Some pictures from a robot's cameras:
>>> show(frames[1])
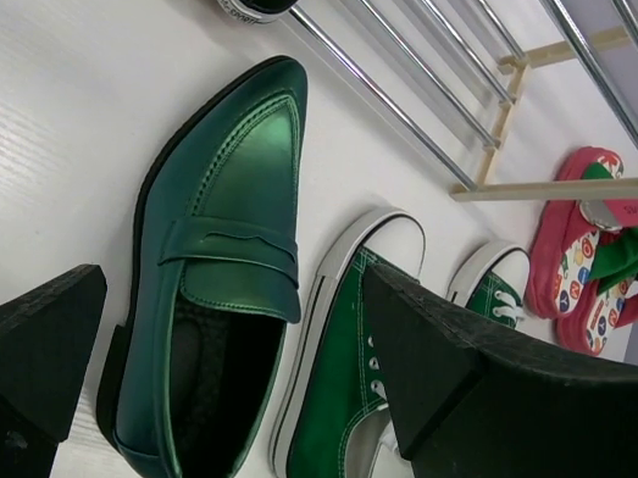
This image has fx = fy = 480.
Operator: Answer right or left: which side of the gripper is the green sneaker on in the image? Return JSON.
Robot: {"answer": "right"}
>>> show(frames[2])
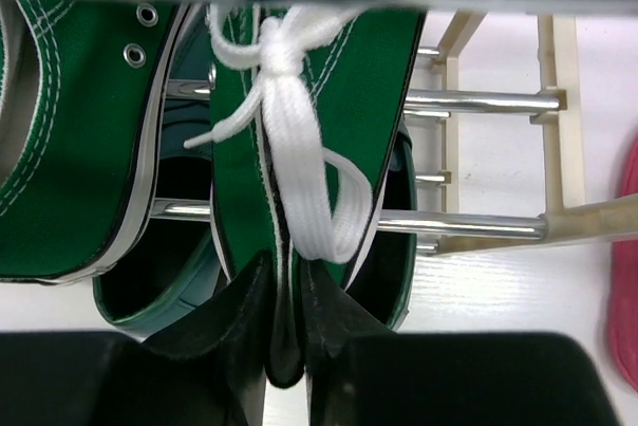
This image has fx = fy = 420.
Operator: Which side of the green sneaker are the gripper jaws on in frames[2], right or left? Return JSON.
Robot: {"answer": "right"}
